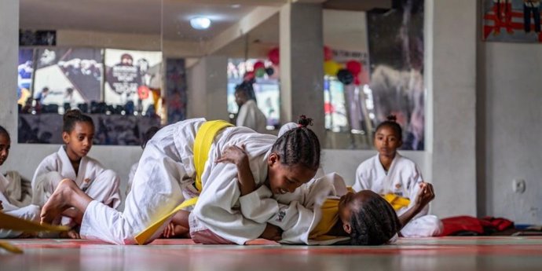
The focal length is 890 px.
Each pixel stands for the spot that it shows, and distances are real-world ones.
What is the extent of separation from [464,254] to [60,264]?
4.85ft

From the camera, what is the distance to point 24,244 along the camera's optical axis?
409 centimetres

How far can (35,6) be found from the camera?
7621 millimetres

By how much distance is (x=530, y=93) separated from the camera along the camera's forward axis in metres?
9.20

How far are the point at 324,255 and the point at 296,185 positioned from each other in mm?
853

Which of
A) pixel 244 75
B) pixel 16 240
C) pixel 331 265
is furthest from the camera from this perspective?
pixel 244 75

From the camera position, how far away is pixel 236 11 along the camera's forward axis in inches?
326

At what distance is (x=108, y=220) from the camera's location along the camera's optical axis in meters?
4.38

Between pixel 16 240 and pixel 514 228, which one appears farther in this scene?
pixel 514 228

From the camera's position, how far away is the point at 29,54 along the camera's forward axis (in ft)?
25.2

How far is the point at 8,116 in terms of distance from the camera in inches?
294

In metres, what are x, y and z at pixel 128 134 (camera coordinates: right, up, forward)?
(-1.27, 0.01, 7.93)

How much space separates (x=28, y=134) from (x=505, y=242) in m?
4.34

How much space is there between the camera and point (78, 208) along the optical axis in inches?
187

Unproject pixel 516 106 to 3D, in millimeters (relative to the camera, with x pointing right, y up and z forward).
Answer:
(2525, 299, 9164)

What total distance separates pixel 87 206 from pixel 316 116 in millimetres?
4208

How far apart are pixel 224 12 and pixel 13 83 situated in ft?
6.59

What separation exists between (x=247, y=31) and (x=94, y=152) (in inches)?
72.8

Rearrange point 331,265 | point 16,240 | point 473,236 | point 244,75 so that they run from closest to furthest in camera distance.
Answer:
point 331,265, point 16,240, point 473,236, point 244,75

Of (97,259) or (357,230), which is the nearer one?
(97,259)

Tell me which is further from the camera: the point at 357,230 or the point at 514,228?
the point at 514,228

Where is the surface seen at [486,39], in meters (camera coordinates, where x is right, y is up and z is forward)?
(2.19, 0.97, 9.03)

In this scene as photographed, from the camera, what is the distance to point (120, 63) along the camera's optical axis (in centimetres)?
795
